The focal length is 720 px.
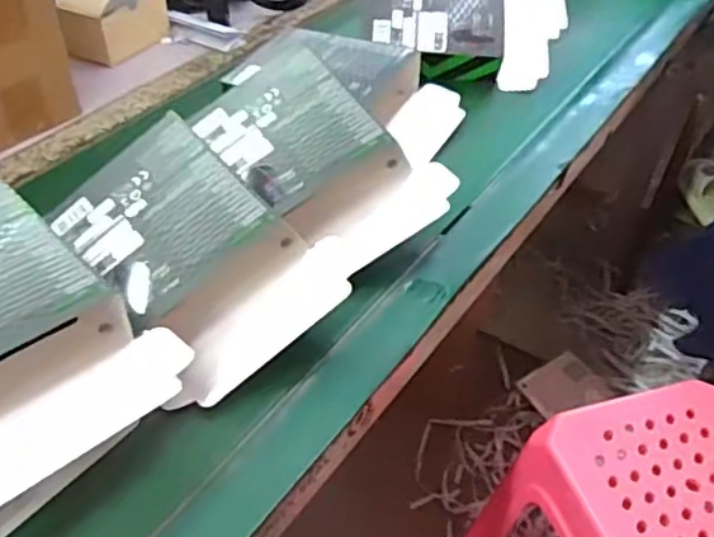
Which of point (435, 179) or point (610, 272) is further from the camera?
point (610, 272)

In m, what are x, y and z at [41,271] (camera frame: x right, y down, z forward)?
(-0.229, 0.002, 0.523)

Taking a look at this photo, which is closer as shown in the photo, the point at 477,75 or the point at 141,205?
the point at 141,205

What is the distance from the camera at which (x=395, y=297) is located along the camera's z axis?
0.664 metres

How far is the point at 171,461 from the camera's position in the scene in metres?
0.534

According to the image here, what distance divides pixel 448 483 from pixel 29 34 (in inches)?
40.23

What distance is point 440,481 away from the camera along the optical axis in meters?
1.369

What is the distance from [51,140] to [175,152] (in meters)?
0.276

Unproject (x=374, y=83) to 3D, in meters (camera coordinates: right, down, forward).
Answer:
(0.021, -0.218, 0.883)

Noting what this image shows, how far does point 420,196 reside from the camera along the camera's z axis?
2.329ft

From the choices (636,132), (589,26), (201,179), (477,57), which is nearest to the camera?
(201,179)

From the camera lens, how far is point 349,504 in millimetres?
1365

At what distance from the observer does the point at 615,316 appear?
1.685 meters

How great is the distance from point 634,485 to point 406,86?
0.564 metres

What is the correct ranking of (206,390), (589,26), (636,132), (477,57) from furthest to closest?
1. (636,132)
2. (589,26)
3. (477,57)
4. (206,390)

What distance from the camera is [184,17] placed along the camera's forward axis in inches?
42.72

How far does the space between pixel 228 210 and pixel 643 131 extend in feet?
4.123

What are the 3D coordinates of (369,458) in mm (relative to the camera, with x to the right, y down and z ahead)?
(26, 381, 1415)

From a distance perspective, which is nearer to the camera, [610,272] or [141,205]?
[141,205]

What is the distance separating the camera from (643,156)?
1622 mm

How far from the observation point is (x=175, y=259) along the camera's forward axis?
0.604 m

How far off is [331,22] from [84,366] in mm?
796

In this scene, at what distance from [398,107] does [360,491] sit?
0.787 metres
